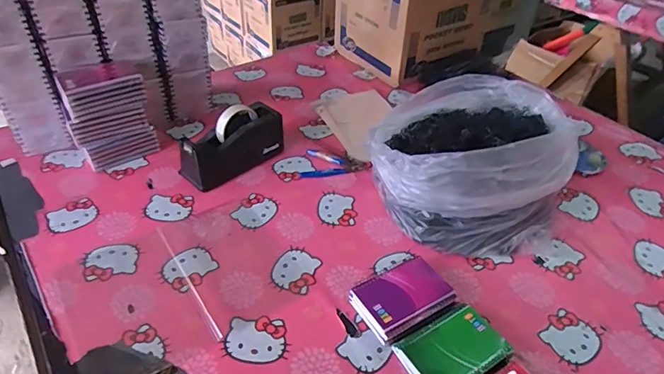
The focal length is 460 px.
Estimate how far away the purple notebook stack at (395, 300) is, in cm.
67.4
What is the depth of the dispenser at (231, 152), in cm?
88.4
